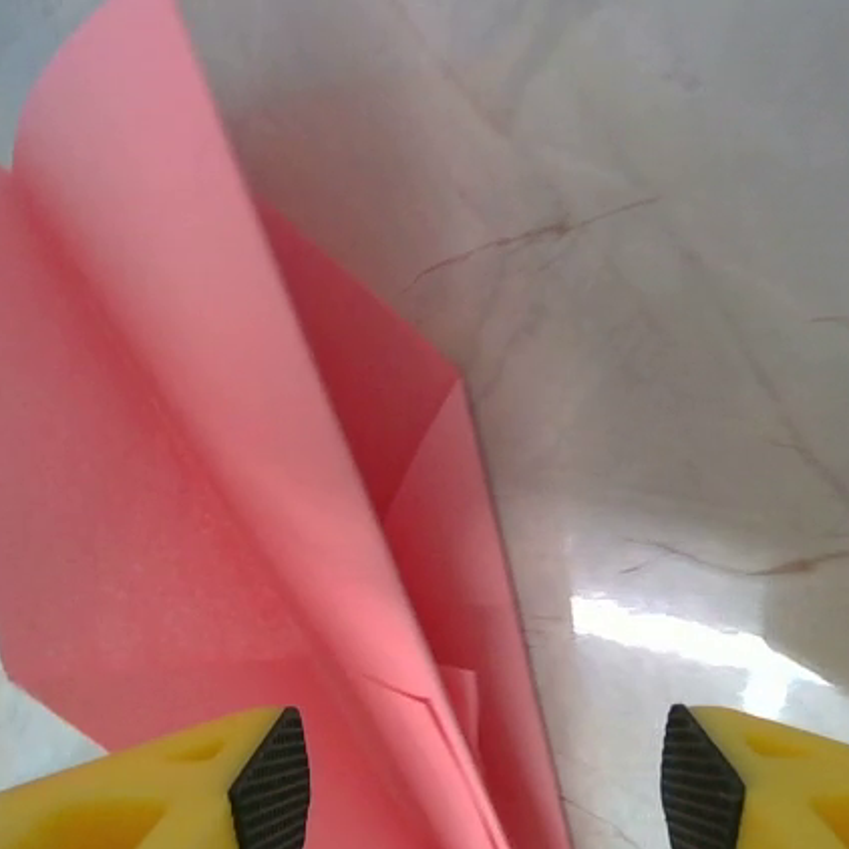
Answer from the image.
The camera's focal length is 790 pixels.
how far is the paper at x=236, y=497 in front of gripper along the direction its pointing
Use centimeters.
Roughly 5.0 cm.
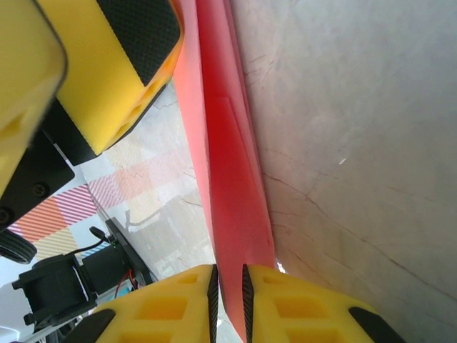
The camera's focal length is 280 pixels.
how far is the paper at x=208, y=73 in front of gripper along the direction its pointing
Use centimeters.
Roughly 1.5 cm.
